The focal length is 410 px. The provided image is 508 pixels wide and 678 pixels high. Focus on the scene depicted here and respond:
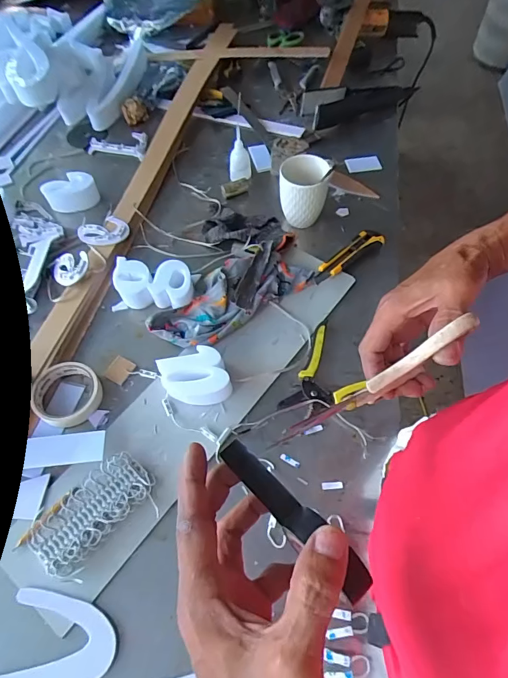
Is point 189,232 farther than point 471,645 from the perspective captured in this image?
Yes

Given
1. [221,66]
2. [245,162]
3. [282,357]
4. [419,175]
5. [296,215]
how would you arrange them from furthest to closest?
[419,175] → [221,66] → [245,162] → [296,215] → [282,357]

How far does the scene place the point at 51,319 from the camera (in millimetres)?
648

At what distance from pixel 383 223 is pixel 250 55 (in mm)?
569

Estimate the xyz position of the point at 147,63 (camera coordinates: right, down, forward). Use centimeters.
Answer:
(-25.9, -67.2, 100.5)

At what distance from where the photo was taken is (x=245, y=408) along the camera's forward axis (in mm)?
564

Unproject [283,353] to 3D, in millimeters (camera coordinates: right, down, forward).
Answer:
(44, 22, 611)

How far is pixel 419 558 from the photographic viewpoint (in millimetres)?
277

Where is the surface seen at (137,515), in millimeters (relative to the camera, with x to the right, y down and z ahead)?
(-139, 212, 495)

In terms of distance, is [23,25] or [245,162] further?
[23,25]

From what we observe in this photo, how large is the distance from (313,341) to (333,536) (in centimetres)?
41.8

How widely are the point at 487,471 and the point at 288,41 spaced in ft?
3.975

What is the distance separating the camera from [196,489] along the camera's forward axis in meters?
0.248

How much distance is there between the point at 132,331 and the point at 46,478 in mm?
236

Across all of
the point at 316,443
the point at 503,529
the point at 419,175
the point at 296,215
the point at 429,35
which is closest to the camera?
the point at 503,529

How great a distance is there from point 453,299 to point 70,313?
562mm

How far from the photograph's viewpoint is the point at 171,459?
53.3cm

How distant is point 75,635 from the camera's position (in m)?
0.440

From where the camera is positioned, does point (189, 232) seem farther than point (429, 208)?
No

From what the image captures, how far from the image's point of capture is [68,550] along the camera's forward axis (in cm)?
46.8

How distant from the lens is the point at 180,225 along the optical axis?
0.759 m

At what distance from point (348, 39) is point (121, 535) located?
121.4 centimetres

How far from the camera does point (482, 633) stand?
0.753 feet
